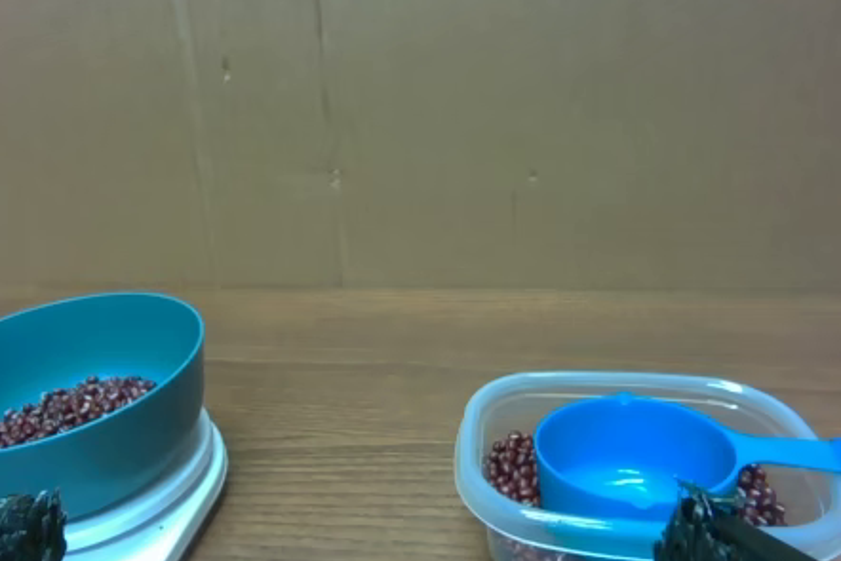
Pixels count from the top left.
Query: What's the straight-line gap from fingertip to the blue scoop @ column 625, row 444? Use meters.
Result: I'd put it at 0.262 m.
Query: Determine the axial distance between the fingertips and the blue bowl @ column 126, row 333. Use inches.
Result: 11.6 in ahead.
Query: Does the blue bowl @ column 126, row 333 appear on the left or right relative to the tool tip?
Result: Pretty sure it's left.
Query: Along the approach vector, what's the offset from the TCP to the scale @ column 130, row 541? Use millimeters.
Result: The scale @ column 130, row 541 is 164 mm ahead.
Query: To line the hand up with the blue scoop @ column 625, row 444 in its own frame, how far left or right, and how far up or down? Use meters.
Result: It's 0.131 m right and 0.127 m down.
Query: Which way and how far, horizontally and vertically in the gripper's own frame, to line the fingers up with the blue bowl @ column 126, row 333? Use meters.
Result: It's 0.164 m left and 0.120 m down.
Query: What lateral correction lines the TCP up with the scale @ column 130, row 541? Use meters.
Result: 0.124 m left.
